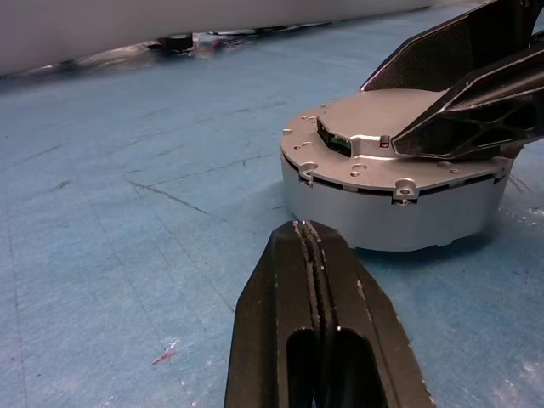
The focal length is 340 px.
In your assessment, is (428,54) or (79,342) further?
(428,54)

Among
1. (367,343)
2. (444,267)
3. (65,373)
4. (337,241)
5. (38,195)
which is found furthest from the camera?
(38,195)

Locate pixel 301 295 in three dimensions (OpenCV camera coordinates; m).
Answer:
(0.006, 0.017, 0.064)

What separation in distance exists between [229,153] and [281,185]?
0.056m

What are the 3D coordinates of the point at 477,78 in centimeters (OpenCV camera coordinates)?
(6.1, -3.8, 9.8)

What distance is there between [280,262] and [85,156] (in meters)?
0.214

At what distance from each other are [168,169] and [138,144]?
55mm

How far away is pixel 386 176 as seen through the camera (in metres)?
0.114

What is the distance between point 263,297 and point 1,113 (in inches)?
15.26

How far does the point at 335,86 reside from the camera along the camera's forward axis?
327 millimetres

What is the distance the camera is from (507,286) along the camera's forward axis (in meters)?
0.118

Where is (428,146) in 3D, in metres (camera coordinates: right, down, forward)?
(0.053, -0.020, 0.112)

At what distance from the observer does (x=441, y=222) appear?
0.117m

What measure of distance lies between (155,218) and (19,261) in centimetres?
6.2

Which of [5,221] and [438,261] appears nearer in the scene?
[438,261]

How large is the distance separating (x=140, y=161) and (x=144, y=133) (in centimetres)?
5.0

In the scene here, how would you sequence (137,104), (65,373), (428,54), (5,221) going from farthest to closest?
(137,104) → (5,221) → (428,54) → (65,373)

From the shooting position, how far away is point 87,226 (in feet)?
0.545

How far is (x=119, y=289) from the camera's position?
131 millimetres

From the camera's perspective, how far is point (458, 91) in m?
0.101

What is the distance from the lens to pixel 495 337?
0.102 metres

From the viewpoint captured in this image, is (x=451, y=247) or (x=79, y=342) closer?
(x=79, y=342)

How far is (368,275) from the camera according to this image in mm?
71
